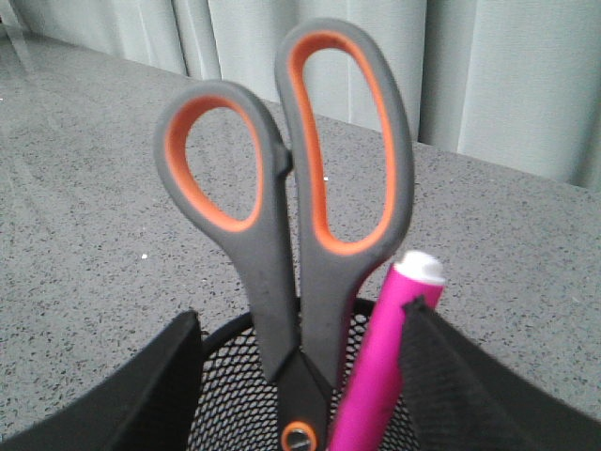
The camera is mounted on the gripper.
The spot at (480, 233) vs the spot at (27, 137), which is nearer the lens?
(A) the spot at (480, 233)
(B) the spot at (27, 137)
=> (A) the spot at (480, 233)
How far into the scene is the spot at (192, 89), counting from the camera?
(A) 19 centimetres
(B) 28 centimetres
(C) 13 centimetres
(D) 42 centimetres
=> (C) 13 centimetres
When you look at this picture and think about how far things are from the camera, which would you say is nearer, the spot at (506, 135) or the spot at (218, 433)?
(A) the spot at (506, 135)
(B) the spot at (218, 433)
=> (B) the spot at (218, 433)
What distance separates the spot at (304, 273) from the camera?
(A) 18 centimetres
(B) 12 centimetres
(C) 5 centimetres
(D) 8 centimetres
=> (B) 12 centimetres
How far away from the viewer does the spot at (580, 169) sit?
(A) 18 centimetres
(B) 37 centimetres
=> (B) 37 centimetres
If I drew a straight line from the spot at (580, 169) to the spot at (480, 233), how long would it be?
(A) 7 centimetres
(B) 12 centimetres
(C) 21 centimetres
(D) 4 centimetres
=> (B) 12 centimetres
